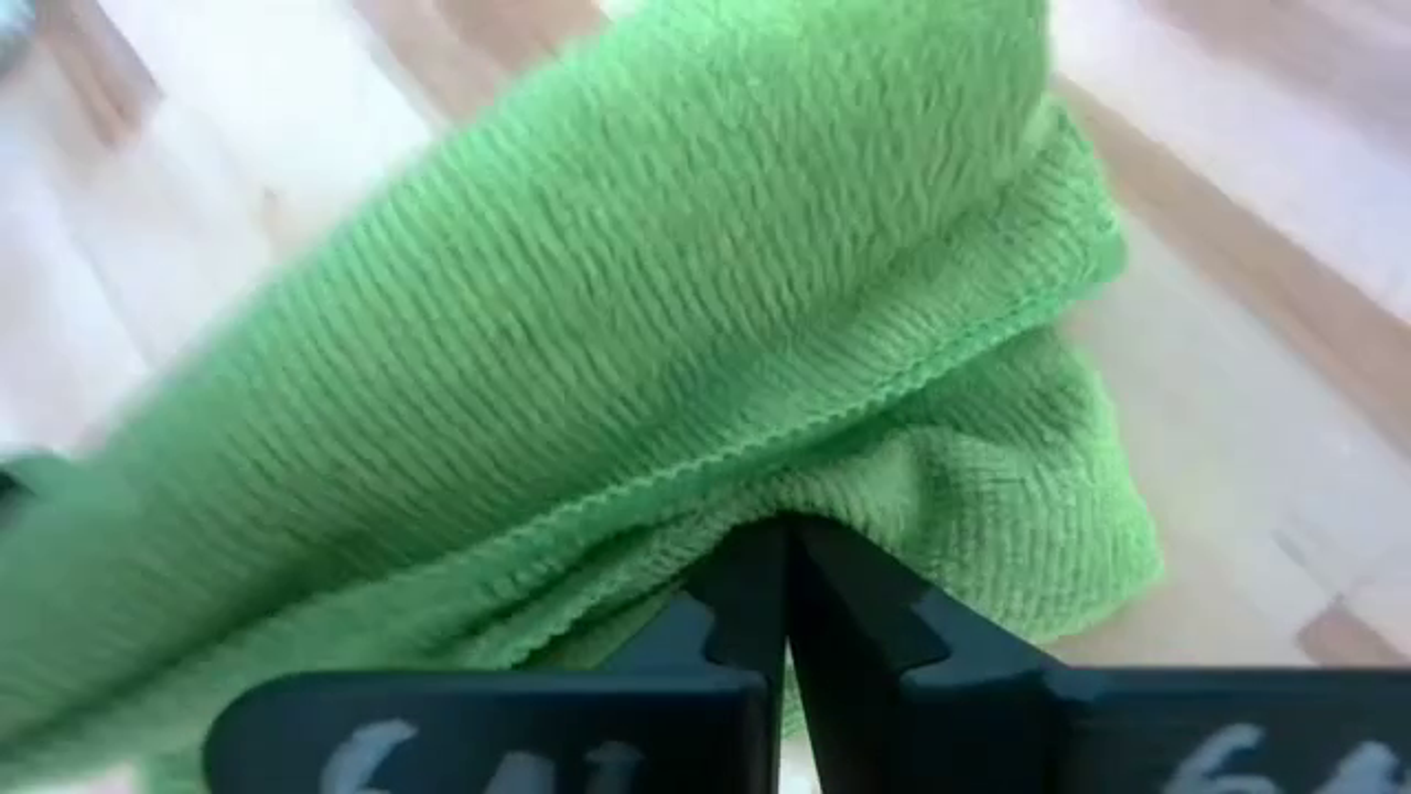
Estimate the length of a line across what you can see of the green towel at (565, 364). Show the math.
Real size ≈ 12.4 cm
Endpoints: (114, 434), (1096, 282)
Size in pixels = √((1096 - 114)² + (434 - 282)²) = 994 px
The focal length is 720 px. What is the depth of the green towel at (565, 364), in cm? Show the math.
Depth = focal length · real size / size in pixels = 720 · 12.4 / 994 = 9.0 cm
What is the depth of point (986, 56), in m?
0.082
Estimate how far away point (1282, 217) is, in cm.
10.7
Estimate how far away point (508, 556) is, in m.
0.093
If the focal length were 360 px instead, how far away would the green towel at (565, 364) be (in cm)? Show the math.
Depth = focal length · real size / size in pixels = 360 · 12.4 / 994 = 4.5 cm
